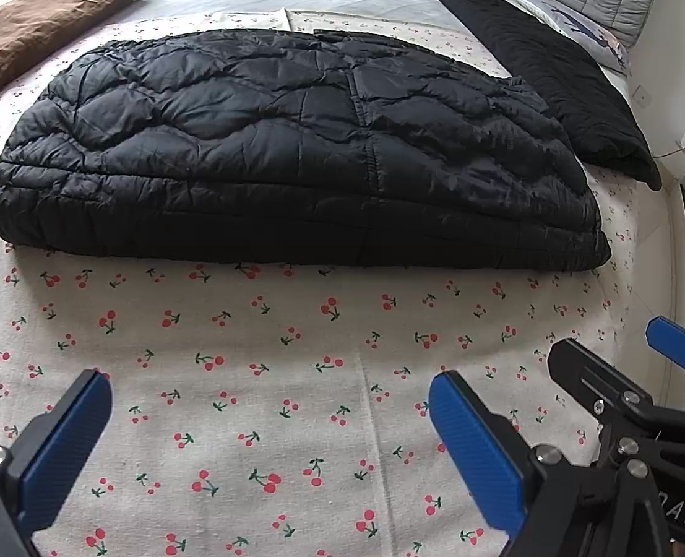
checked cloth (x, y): no checked cloth in this image
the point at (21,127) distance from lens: 221mm
